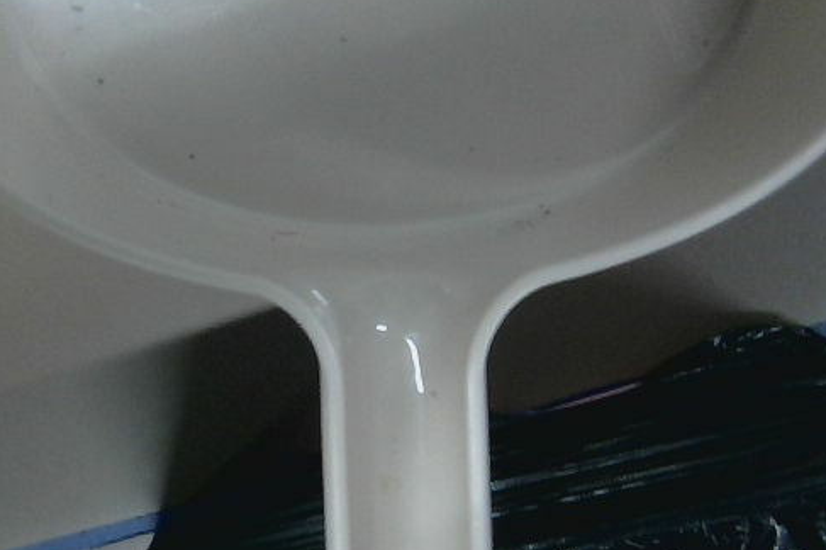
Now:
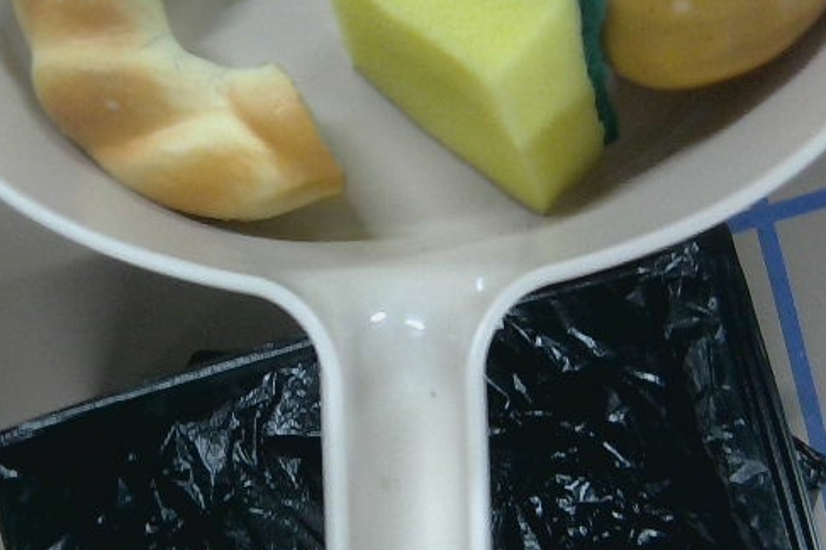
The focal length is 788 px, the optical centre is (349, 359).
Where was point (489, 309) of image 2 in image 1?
moved
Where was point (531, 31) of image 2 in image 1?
out of view
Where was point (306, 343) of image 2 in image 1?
hidden
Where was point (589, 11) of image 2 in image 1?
out of view
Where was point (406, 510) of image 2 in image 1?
moved
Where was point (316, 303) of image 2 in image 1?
moved
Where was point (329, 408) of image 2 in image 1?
moved
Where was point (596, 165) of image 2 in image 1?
out of view
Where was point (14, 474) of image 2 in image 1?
out of view
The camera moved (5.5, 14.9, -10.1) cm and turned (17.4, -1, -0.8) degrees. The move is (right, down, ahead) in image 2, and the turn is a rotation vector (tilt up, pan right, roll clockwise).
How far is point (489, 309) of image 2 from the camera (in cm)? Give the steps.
Match in image 1: it moved, so can't triangulate
Estimated depth ≈ 15.3 cm
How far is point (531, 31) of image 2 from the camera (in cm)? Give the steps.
Match in image 1: out of view, so can't triangulate
Estimated depth ≈ 17.9 cm
